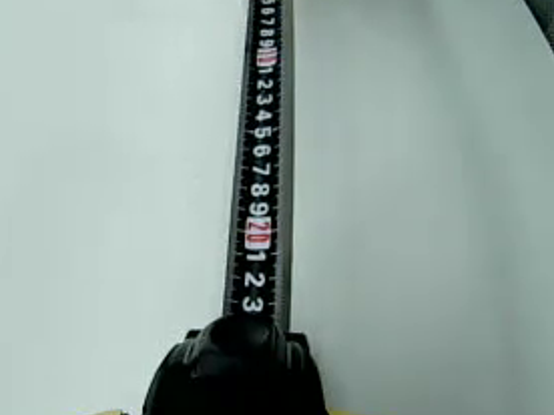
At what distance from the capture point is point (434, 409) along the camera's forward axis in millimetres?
153

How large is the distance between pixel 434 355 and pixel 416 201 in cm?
7.1

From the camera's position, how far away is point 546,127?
0.719 ft

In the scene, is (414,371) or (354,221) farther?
(354,221)

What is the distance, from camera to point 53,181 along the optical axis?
193 mm

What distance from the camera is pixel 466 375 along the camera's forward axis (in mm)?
159

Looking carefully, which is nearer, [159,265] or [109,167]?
[159,265]

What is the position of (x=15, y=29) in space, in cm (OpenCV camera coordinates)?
(-18.8, -13.1, 24.8)

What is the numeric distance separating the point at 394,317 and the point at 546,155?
5.39 inches

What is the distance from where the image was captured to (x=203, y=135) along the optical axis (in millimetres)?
207

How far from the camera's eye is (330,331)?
0.17 metres

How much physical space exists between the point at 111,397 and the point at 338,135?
0.522 ft

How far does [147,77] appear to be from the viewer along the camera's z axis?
0.734ft

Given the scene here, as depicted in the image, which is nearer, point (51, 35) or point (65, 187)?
point (65, 187)

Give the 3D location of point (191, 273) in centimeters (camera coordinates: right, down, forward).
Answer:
(-3.6, 2.8, 17.6)

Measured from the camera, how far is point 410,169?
0.20 meters

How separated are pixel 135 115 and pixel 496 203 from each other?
191mm
